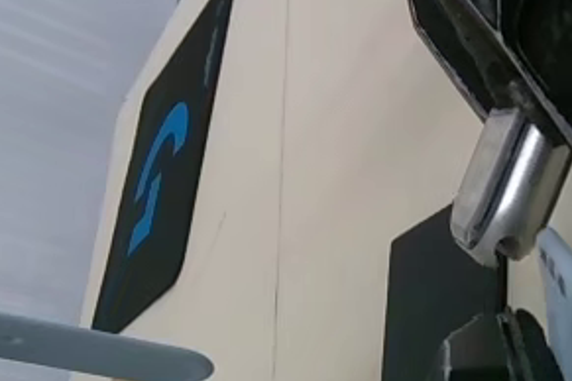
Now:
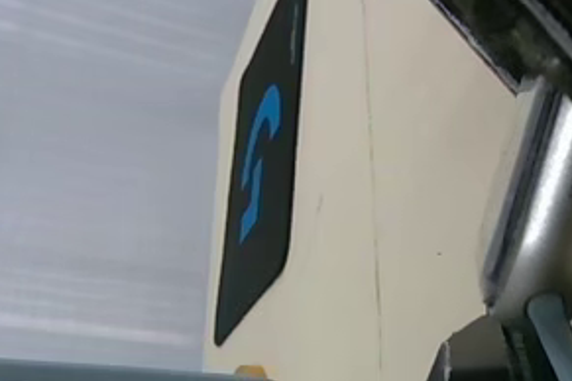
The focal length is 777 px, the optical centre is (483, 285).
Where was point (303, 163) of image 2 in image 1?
[208, 182]
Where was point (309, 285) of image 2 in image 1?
[205, 299]
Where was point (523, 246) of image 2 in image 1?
moved
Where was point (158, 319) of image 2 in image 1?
hidden
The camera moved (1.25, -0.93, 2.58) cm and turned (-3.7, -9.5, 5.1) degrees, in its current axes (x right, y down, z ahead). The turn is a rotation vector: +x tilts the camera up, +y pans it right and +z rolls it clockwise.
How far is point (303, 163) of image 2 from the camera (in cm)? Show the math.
Same point in image 1: (208, 182)
Lens distortion: small
Corrected for the turn = (208, 182) rotated by (3.7, 9.5, -5.1) degrees = (334, 155)
Disparity in x = 334 - 303 = 31 px
Pixels from centre = 334 - 483 = -149 px
Depth = (focal length * move right - pixels from centre * move ahead) / disparity = (777 * 1.25 - (-149) * 2.58) / 31 = (971.25 - (-384.42)) / 31 = 1355.67 / 31 = 43.7 cm
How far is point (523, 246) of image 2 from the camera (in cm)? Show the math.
Same point in image 1: it moved, so can't triangulate
Estimated depth ~ 8.2 cm
